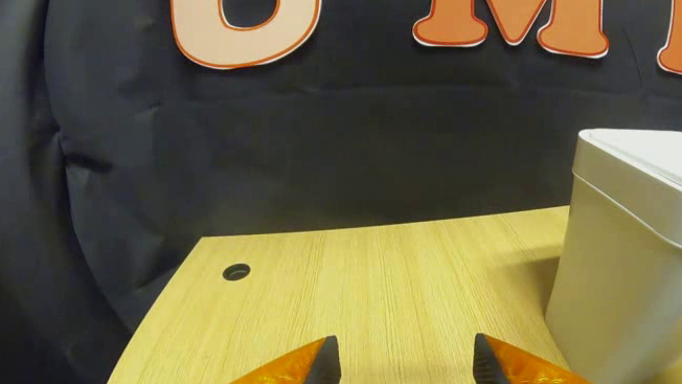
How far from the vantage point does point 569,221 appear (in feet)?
1.046

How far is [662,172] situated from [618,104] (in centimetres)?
44.3

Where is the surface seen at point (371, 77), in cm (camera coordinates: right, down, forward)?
(4.2, -19.7, 48.3)

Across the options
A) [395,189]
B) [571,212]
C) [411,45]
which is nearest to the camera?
[571,212]

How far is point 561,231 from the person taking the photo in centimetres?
54.4

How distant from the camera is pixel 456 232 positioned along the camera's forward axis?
23.63 inches

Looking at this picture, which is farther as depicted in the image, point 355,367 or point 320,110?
point 320,110

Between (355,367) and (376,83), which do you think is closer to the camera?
(355,367)

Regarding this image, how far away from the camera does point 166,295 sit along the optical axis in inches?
20.85

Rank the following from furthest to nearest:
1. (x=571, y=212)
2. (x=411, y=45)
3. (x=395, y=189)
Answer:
(x=395, y=189) → (x=411, y=45) → (x=571, y=212)

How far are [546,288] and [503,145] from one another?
0.963 feet

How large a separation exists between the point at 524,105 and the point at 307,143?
0.380 meters

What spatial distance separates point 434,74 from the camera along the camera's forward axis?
47.6cm

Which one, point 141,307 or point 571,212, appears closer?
point 571,212

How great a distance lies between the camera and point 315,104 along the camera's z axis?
1.668ft

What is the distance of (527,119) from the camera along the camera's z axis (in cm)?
50.7

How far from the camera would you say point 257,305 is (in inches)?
19.52

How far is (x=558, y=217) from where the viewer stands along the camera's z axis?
1.918 ft

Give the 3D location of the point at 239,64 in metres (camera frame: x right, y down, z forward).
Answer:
(-0.165, -0.220, 0.468)

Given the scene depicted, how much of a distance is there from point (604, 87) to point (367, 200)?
513mm

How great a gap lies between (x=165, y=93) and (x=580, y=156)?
60.1cm

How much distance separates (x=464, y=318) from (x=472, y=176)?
301mm

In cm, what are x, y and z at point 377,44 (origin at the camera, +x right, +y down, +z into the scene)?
(4.5, -24.8, 45.1)
